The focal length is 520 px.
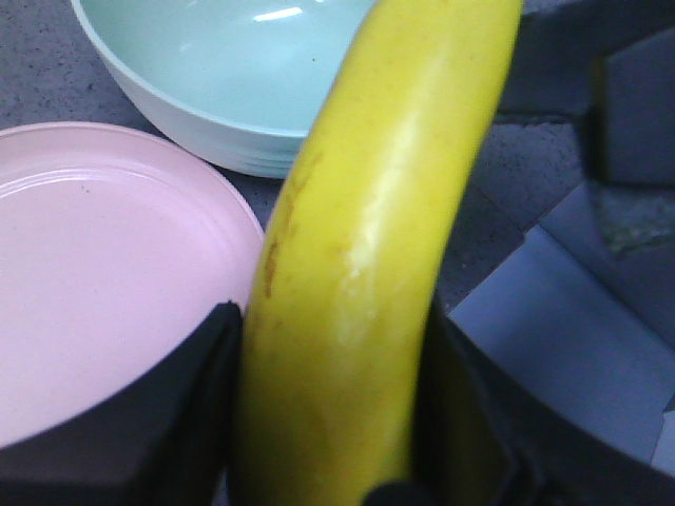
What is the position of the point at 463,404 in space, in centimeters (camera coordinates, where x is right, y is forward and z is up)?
(2.2, 9.1, -3.1)

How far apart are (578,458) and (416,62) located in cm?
7.9

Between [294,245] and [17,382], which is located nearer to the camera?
[294,245]

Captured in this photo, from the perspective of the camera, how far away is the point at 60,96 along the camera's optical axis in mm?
311

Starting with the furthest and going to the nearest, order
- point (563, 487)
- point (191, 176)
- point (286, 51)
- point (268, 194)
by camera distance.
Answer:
point (286, 51), point (268, 194), point (191, 176), point (563, 487)

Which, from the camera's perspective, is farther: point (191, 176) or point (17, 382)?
point (191, 176)

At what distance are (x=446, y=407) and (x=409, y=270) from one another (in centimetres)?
2.7

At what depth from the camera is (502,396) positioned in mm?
86

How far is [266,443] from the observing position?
0.329 feet

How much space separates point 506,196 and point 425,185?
9.82 inches

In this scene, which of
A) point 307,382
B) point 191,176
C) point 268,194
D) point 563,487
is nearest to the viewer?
point 563,487

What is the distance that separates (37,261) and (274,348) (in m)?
0.211

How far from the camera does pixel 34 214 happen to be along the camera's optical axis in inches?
10.63

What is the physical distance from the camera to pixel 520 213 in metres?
0.334

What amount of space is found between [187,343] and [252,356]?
0.044ft

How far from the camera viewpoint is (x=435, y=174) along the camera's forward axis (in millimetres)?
108

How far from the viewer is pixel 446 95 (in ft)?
0.361

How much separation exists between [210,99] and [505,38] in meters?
0.231

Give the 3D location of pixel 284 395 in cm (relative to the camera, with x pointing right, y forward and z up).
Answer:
(-1.0, 9.9, -3.2)

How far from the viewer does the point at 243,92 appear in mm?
326

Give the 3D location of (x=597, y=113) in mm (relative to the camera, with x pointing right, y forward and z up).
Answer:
(50, 101, 23)

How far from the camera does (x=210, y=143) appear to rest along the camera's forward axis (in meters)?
0.232
